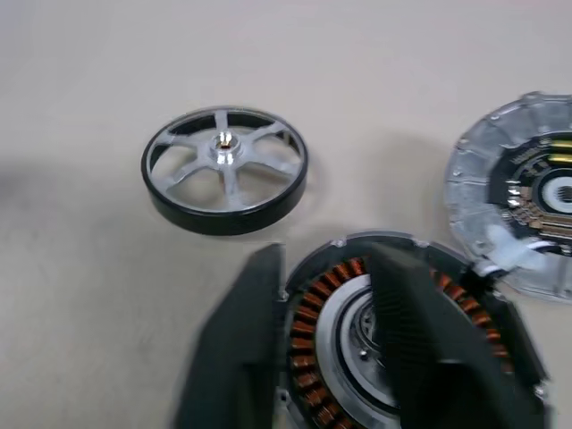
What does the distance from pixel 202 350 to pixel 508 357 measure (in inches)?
4.28

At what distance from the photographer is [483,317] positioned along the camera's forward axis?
0.13 m

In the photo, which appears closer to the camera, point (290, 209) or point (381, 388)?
point (381, 388)

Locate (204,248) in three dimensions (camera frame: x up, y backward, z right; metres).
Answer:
(-0.016, -0.169, -0.037)

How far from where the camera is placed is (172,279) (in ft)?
0.52

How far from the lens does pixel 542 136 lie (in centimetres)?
14.6

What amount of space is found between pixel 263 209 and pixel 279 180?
41 mm

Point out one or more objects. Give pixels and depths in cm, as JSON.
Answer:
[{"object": "motor housing", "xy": [357, 358], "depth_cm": 11.5}, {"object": "rotor", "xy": [224, 169], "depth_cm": 16.8}]

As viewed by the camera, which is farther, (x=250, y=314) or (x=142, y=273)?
(x=142, y=273)

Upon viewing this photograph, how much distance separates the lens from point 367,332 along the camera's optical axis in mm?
118

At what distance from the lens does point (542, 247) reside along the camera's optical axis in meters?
0.13

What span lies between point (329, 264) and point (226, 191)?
59mm

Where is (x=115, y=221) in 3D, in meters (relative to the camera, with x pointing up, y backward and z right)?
(-0.003, -0.175, -0.083)

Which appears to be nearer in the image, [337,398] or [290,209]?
[337,398]

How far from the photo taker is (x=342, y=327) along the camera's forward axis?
0.12 meters

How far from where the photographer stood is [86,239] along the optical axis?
167 millimetres

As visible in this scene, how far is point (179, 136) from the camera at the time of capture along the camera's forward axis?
18.2 cm
